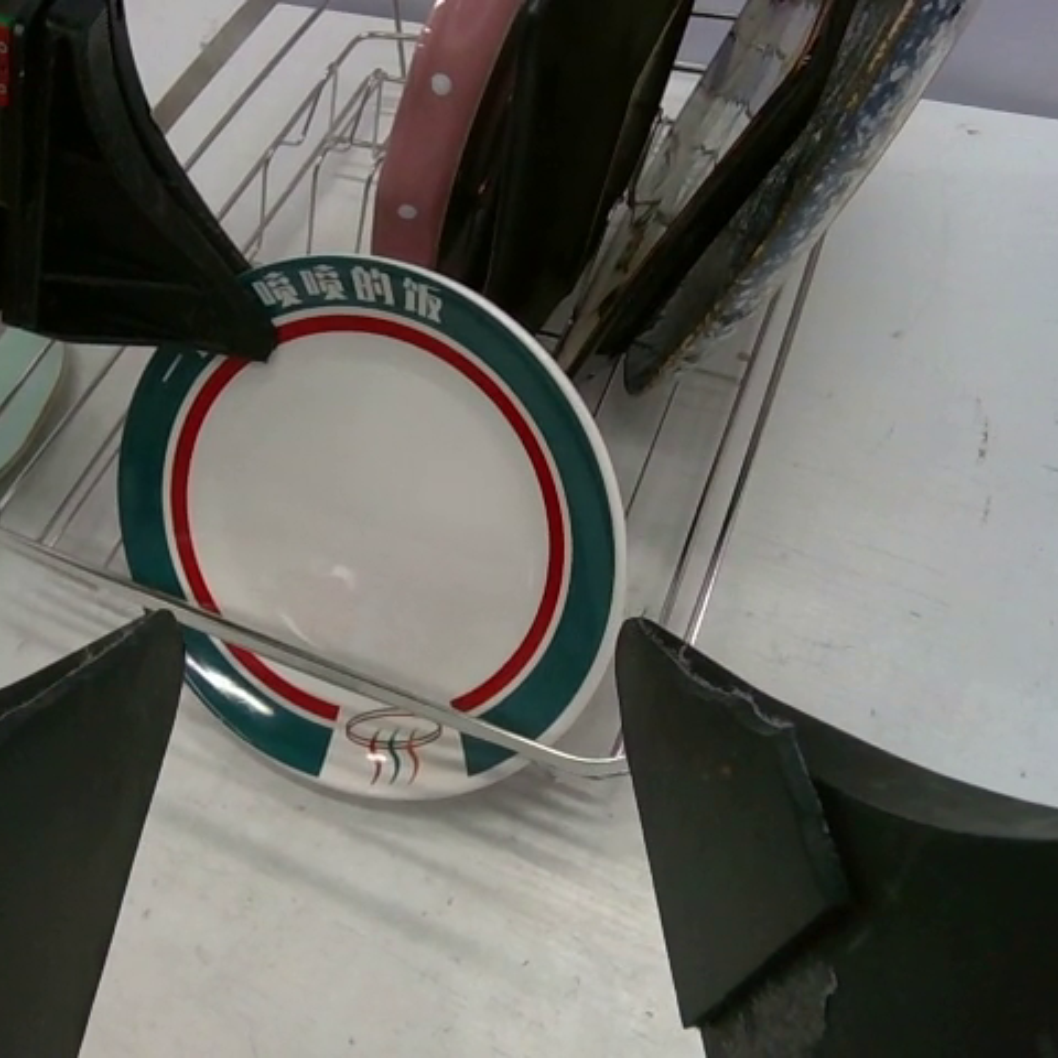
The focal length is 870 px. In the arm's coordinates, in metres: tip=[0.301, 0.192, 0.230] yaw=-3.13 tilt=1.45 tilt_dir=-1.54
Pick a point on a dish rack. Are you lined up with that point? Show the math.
Dish rack: pixel (684, 439)
Where the gripper would land if lowered vertically: (506, 879)
Error right in the picture ≈ 0.092 m
Error up in the picture ≈ 0.194 m
Picture right, in the arm's axes = (cos(yaw), sin(yaw)) = (cos(-3.13), sin(-3.13)) = (-1.000, -0.012)
Picture up, in the arm's axes = (-sin(yaw), cos(yaw)) = (0.012, -1.000)
Move = error right · picture right + error up · picture up = 0.092 · (-1.000, -0.012) + 0.194 · (0.012, -1.000) = (-0.090, -0.195) m
Goal = tip + move = (0.301, 0.192) + (-0.090, -0.195) = (0.211, -0.003) m
Length of the move = √((-0.090)² + (-0.195)²) = 0.215 m
Lined up (within 0.02 m)? 0.215 ≥ 0.02, so no
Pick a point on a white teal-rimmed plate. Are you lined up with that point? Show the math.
White teal-rimmed plate: pixel (391, 494)
Where the gripper would land if lowered vertically: (506, 879)
Error right in the picture ≈ -0.031 m
Error up in the picture ≈ 0.121 m
Picture right, in the arm's axes = (cos(yaw), sin(yaw)) = (cos(-3.13), sin(-3.13)) = (-1.000, -0.012)
Picture up, in the arm's axes = (-sin(yaw), cos(yaw)) = (0.012, -1.000)
Move = error right · picture right + error up · picture up = -0.031 · (-1.000, -0.012) + 0.121 · (0.012, -1.000) = (0.032, -0.121) m
Goal = tip + move = (0.301, 0.192) + (0.032, -0.121) = (0.333, 0.071) m
Length of the move = √(0.032² + (-0.121)²) = 0.125 m
Lined up (within 0.02 m)? 0.125 ≥ 0.02, so no
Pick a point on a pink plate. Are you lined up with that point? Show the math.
Pink plate: pixel (463, 34)
Where the gripper would land if lowered vertically: (506, 879)
Error right in the picture ≈ 0.012 m (as if seen from straight overhead; perspective puts the point's pixel left of the landing spot)
Error up in the picture ≈ 0.242 m
Picture right, in the arm's axes = (cos(yaw), sin(yaw)) = (cos(-3.13), sin(-3.13)) = (-1.000, -0.012)
Picture up, in the arm's axes = (-sin(yaw), cos(yaw)) = (0.012, -1.000)
Move = error right · picture right + error up · picture up = 0.012 · (-1.000, -0.012) + 0.242 · (0.012, -1.000) = (-0.009, -0.242) m
Goal = tip + move = (0.301, 0.192) + (-0.009, -0.242) = (0.292, -0.050) m
Length of the move = √((-0.009)² + (-0.242)²) = 0.242 m
Lined up (within 0.02 m)? 0.242 ≥ 0.02, so no
